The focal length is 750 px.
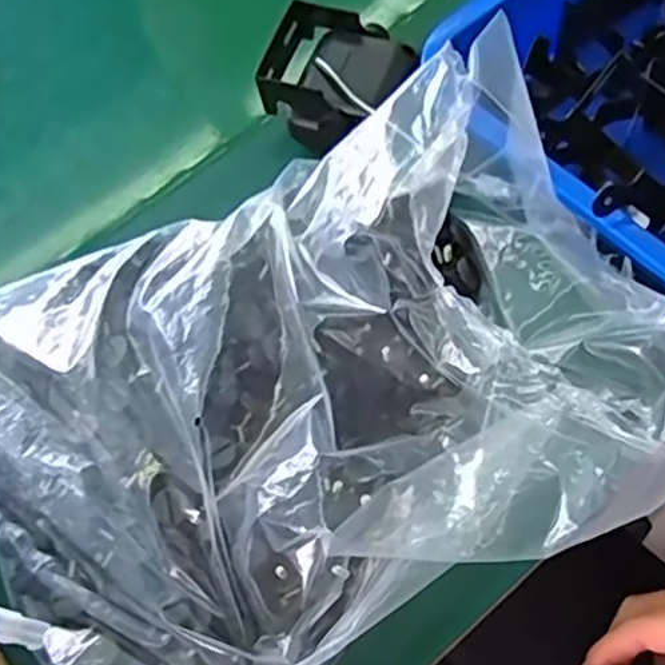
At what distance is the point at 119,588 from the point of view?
31.2 centimetres

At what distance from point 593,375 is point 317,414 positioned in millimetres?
130

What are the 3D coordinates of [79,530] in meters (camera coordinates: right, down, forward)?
(-0.109, 0.088, 0.329)

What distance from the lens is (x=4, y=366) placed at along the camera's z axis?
38.8 cm

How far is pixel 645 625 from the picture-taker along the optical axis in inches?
12.35

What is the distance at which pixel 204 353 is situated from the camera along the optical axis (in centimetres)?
34.1

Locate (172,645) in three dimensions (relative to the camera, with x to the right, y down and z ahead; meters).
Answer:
(-0.066, 0.131, 0.301)

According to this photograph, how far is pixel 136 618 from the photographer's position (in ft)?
1.006

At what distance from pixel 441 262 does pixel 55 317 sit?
7.67 inches

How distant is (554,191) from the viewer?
0.378 m

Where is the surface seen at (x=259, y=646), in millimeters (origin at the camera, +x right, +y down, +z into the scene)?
(-31, 135, 307)

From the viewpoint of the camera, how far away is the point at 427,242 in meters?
0.348

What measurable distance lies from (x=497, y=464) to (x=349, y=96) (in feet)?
0.759

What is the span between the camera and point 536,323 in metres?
0.369

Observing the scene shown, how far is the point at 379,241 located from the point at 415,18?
263mm

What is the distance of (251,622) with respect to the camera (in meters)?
0.312

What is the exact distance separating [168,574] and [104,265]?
0.175 meters
